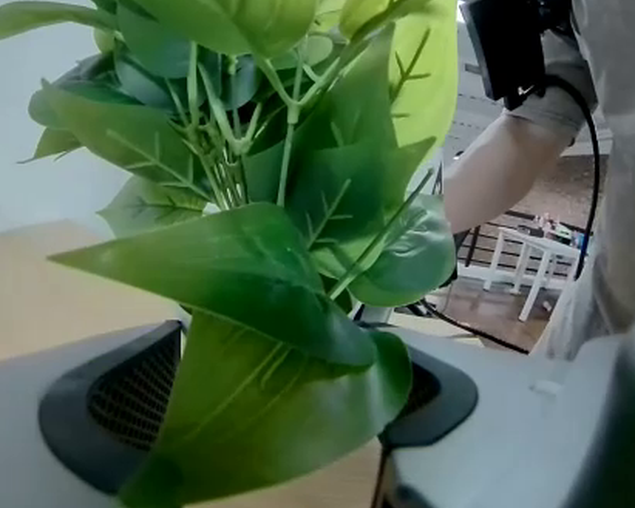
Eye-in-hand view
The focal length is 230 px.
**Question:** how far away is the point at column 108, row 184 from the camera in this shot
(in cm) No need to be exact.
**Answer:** 50 centimeters

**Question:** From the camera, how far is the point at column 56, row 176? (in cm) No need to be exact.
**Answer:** 33 centimeters

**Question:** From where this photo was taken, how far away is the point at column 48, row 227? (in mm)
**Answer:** 316 millimeters

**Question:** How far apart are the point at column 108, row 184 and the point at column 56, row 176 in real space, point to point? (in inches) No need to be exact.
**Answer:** 7 inches

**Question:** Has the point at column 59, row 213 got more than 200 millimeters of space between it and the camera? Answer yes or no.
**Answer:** yes

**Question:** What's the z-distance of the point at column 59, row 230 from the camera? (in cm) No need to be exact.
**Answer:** 33 centimeters

